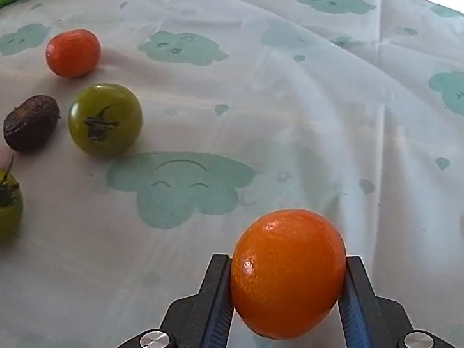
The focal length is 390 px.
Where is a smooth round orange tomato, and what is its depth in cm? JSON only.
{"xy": [287, 269], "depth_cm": 10.2}
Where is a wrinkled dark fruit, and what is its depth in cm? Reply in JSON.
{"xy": [28, 128], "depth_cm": 17.3}
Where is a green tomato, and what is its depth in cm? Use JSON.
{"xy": [107, 119], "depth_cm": 16.5}
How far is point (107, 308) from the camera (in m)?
0.13
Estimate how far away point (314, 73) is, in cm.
23.3
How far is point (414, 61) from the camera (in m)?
0.25
